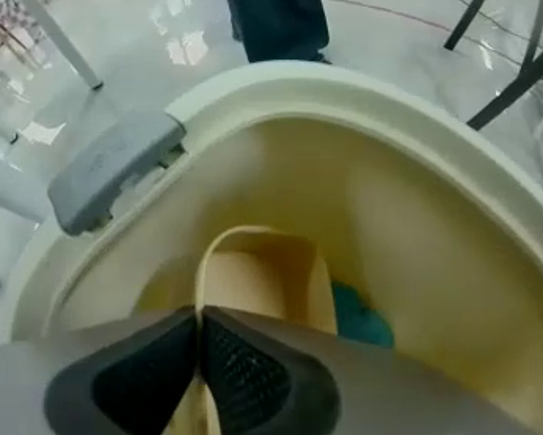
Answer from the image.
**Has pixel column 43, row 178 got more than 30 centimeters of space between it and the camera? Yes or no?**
Yes.

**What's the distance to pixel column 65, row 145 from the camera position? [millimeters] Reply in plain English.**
From the viewpoint of this photo, pixel column 65, row 145 is 589 millimeters away.

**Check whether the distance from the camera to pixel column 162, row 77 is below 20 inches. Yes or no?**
No.

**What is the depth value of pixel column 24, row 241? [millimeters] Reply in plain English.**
From where the picture was taken, pixel column 24, row 241 is about 507 millimeters away.

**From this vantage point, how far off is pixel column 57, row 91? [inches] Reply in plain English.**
The z-distance from the camera to pixel column 57, row 91 is 28.2 inches.

